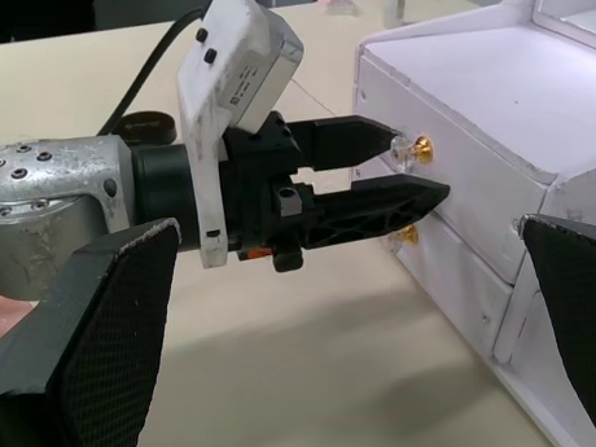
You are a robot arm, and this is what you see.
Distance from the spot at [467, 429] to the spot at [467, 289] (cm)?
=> 6.4 centimeters
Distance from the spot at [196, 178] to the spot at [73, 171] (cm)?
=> 4.6 centimeters
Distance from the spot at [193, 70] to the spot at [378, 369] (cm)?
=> 17.0 centimeters
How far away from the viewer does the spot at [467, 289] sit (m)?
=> 0.255 meters
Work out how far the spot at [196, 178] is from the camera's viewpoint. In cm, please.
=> 19.5 centimeters
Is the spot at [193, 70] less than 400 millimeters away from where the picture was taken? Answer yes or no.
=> Yes
